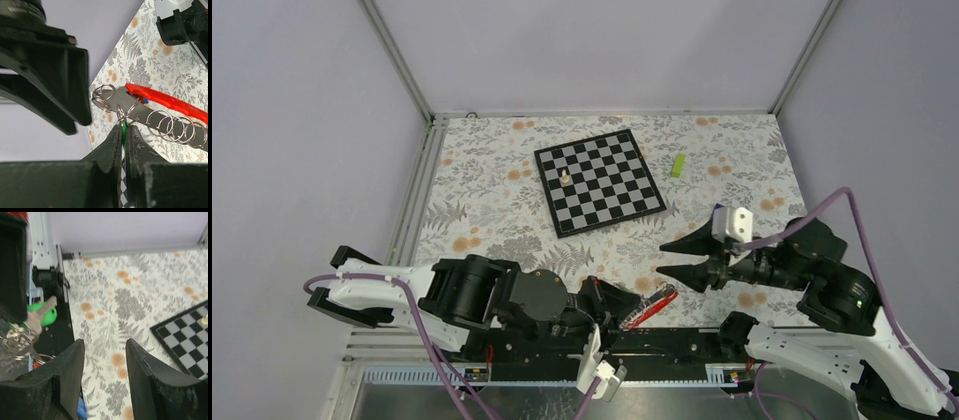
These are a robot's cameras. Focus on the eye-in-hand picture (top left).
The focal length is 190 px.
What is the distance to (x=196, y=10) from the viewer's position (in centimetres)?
36.5

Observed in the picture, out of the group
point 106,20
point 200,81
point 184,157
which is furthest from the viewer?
point 106,20

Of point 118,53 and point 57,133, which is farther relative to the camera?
point 57,133

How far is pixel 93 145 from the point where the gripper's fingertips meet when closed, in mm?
857

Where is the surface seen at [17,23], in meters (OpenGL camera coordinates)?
(-0.074, 0.070, -0.172)

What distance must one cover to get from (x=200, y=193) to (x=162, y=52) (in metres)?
0.609

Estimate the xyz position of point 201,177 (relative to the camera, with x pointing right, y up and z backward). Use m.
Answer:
(0.017, -0.013, -0.030)

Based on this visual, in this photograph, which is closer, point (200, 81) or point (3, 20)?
point (3, 20)

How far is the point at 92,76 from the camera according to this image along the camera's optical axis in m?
0.972

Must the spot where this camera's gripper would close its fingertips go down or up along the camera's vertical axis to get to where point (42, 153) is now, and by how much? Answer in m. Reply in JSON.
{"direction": "down", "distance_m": 0.209}

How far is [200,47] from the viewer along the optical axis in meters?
0.455

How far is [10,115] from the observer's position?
94.1 centimetres

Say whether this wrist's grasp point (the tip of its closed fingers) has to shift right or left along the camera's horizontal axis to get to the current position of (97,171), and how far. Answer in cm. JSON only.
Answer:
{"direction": "left", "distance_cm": 2.0}

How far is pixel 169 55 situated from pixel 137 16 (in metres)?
0.236

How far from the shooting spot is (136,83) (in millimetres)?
690

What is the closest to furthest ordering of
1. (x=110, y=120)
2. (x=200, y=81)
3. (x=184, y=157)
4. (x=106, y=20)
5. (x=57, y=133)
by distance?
(x=200, y=81)
(x=184, y=157)
(x=106, y=20)
(x=110, y=120)
(x=57, y=133)

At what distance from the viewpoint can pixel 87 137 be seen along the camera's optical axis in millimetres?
1045

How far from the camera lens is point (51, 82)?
7.12 inches

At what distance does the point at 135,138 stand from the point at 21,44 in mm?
127

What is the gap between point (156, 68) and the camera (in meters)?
0.606

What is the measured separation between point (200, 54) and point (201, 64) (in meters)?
0.026

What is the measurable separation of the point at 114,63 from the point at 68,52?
64.9 cm

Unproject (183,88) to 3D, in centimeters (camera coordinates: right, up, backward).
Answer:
(22.9, 4.6, -51.1)

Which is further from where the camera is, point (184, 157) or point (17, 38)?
point (184, 157)

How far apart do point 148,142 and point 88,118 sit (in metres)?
0.485

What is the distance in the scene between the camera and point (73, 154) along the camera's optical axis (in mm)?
964

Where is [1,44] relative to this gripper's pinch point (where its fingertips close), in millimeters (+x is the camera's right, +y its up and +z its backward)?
(-100, 68, -15)
